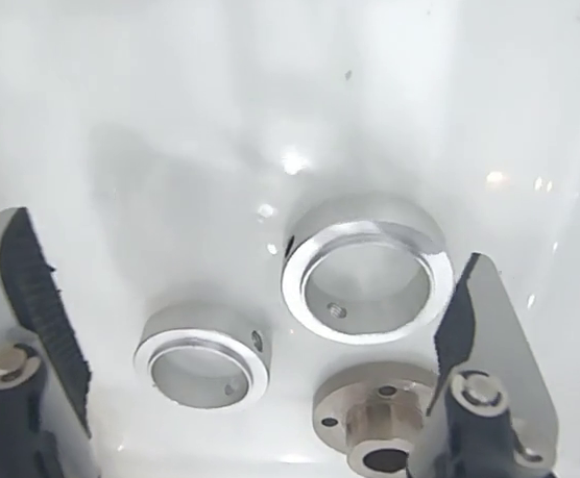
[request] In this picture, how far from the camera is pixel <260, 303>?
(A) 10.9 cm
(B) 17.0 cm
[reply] B
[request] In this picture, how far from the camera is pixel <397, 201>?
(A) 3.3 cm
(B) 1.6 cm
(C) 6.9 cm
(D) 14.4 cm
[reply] D
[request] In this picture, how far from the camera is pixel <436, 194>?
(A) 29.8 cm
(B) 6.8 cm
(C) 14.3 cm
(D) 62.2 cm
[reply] C
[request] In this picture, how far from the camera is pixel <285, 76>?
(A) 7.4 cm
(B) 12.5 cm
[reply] B
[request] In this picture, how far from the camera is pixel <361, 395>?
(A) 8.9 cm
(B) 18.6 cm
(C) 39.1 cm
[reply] B
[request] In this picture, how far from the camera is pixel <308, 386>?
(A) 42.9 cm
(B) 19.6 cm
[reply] B
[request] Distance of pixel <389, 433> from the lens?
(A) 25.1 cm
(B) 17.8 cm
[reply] B
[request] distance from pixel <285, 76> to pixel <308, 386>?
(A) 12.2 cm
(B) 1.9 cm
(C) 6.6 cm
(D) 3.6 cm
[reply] A
